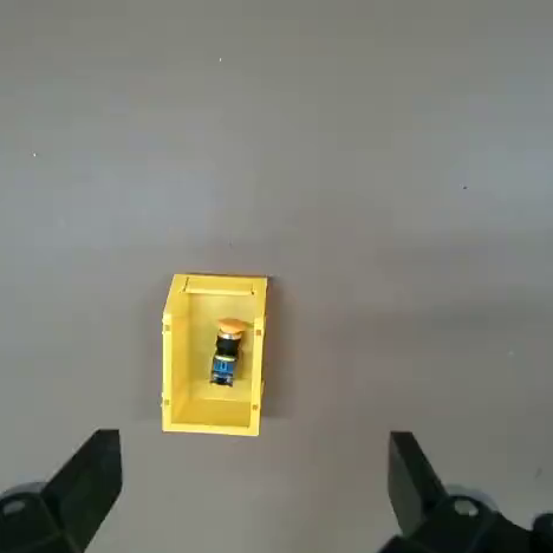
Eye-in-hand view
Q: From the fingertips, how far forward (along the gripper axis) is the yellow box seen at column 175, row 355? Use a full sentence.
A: The yellow box seen at column 175, row 355 lies ahead of the gripper tips, along the gripper axis, by 15.0 inches.
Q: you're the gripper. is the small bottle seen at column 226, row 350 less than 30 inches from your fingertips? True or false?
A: True.
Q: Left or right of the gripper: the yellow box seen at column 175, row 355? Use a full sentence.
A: With the gripper as reference, the yellow box seen at column 175, row 355 sits to the left.
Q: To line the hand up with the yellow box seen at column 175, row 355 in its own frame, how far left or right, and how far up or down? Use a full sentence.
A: To line the gripper up with the yellow box seen at column 175, row 355 in its own frame, it should move 4.9 inches to the left and 3.0 inches down.
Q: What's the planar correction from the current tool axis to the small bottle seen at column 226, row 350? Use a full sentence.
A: The sideways and vertical offset from the gripper's axis to the small bottle seen at column 226, row 350 is 2.6 inches to the left and 2.9 inches down.
